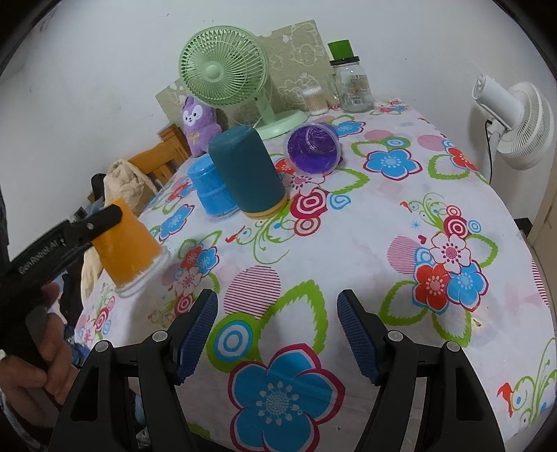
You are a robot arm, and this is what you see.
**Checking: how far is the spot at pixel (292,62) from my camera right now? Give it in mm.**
466 millimeters

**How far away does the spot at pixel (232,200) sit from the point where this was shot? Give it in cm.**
29.3 centimeters

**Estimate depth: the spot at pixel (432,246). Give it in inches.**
5.9 inches

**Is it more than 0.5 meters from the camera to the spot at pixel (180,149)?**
yes

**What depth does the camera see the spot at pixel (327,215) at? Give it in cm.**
22.9 centimeters

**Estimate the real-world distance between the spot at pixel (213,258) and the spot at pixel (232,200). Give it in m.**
0.087 meters

